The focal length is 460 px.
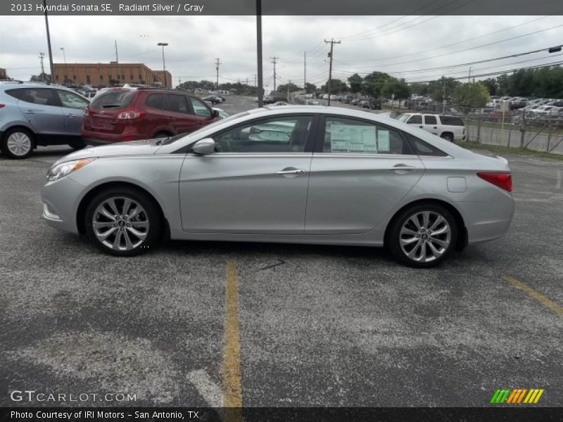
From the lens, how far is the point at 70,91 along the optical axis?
11039mm

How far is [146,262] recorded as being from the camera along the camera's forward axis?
177 inches

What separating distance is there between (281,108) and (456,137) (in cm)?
2234

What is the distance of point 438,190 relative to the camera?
456cm

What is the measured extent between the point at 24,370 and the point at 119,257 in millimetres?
1907

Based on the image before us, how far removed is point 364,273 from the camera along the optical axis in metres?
4.52

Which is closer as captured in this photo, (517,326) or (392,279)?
(517,326)

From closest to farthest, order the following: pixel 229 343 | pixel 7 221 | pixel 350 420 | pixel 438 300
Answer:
pixel 350 420 → pixel 229 343 → pixel 438 300 → pixel 7 221

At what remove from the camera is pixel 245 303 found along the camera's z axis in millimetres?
3758

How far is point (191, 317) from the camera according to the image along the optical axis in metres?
3.48

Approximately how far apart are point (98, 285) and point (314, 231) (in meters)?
2.04

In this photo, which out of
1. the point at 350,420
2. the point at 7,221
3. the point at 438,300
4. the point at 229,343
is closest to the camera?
the point at 350,420

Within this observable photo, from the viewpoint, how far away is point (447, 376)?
290 cm

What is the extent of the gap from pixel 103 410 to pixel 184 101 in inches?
346

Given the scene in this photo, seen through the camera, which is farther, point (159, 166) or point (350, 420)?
point (159, 166)

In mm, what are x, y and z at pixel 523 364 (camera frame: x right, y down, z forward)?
(1608, 1020, 3072)

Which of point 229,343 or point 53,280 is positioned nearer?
point 229,343

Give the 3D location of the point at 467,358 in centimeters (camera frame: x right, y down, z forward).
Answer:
(125, 99, 311)

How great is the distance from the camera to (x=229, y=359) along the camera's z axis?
298 centimetres

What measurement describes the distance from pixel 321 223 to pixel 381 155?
0.93 m

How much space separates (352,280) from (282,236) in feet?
2.73

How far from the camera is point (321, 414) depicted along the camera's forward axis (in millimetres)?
2502

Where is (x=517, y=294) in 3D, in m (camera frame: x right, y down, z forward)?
(2.15, 0.76, 4.21)
